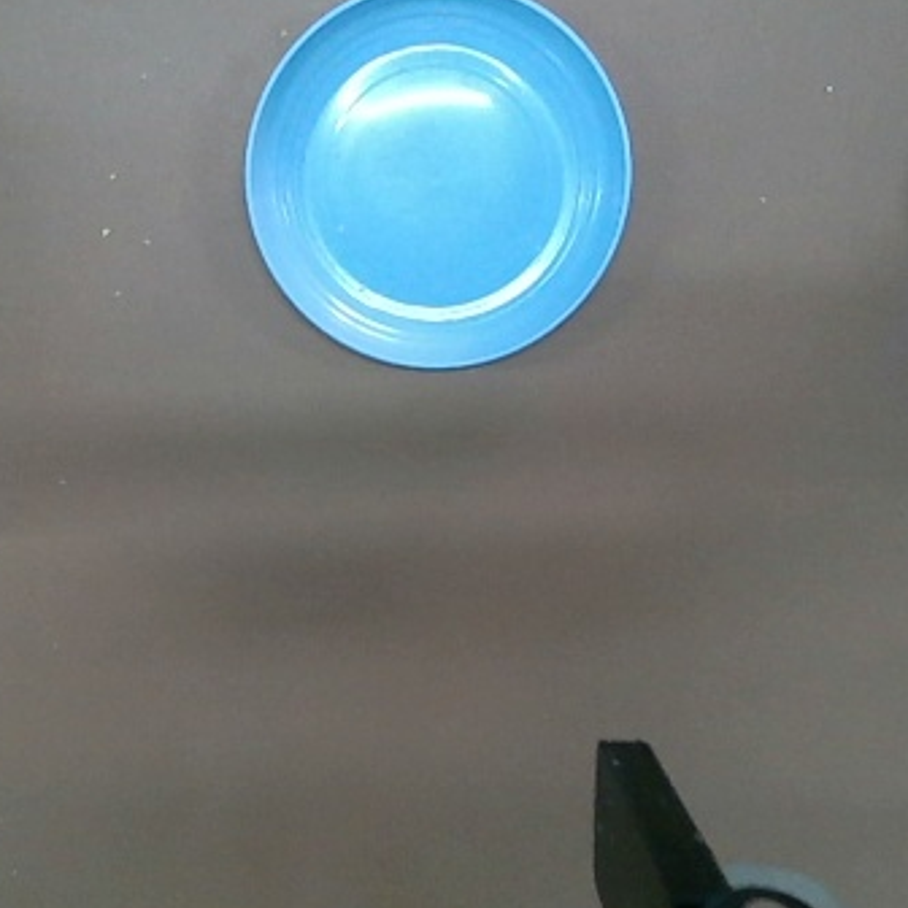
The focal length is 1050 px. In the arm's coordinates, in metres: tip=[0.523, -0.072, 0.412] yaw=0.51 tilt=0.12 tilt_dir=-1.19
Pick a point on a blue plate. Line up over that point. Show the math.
Blue plate: pixel (436, 149)
Spot straight below the gripper: (349, 328)
Error right in the image ~ 0.049 m
Error up in the image ~ 0.093 m
Image right, in the arm's axes = (cos(yaw), sin(yaw)) = (cos(0.51), sin(0.51)) = (0.873, 0.488)
Image up, in the arm's axes = (-sin(yaw), cos(yaw)) = (-0.488, 0.873)
Move = error right * image right + error up * image up = 0.049 * (0.873, 0.488) + 0.093 * (-0.488, 0.873) = (-0.003, 0.105) m
New position = tip + move = (0.523, -0.072) + (-0.003, 0.105) = (0.520, 0.033) m
Distance to move = sqrt((-0.003)**2 + 0.105**2) = 0.105 m
Lined up to begin with (within 0.02 m)? 0.105 >= 0.02, so no
